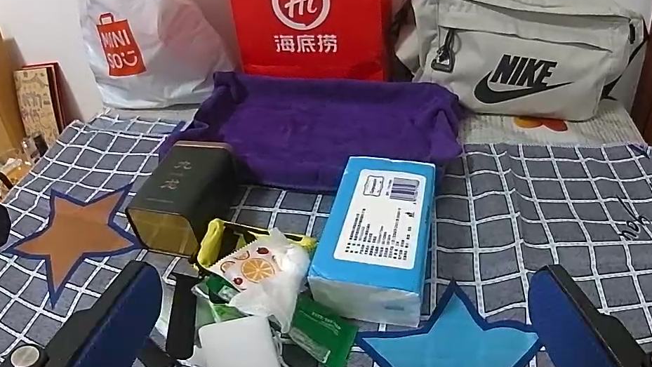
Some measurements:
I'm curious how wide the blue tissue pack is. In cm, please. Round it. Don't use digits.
nine centimetres
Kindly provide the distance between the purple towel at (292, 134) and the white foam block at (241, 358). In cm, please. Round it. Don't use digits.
thirty-five centimetres
